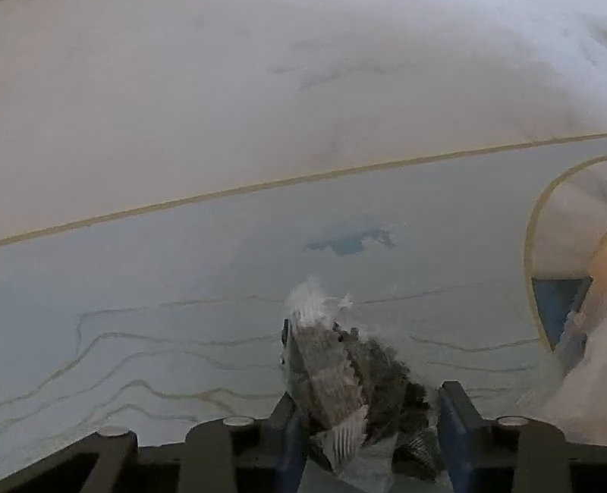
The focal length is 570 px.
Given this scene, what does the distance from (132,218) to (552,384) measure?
17.7cm

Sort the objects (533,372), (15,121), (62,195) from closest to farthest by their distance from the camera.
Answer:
(533,372) < (62,195) < (15,121)

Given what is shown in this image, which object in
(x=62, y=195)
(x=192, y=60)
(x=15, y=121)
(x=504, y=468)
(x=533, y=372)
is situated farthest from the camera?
(x=192, y=60)

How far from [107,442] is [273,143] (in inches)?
7.85

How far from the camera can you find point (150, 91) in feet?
0.997

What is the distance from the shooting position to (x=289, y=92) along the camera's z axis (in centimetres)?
30.8

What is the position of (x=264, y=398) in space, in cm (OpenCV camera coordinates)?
(-1.3, 4.8, 17.6)

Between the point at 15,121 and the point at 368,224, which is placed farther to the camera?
the point at 15,121

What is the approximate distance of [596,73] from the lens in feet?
1.231

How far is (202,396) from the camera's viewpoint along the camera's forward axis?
17.5 cm

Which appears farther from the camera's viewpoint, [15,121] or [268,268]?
[15,121]

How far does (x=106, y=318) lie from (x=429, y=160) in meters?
0.168

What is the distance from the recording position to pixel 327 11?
398 mm

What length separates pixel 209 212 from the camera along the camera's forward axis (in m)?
0.236

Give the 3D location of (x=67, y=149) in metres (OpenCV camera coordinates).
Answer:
(-0.119, -0.048, 0.264)

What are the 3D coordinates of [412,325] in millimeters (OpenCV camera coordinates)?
(39, 28, 199)

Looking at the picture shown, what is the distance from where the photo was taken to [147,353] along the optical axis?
18.5 cm

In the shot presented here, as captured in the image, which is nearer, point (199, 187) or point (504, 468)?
point (504, 468)

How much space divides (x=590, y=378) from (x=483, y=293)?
8.6cm

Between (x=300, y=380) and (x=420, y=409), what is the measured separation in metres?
0.032

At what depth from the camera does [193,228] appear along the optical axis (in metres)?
0.229

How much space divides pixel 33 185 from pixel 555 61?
1.176 ft

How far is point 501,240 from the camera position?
234mm
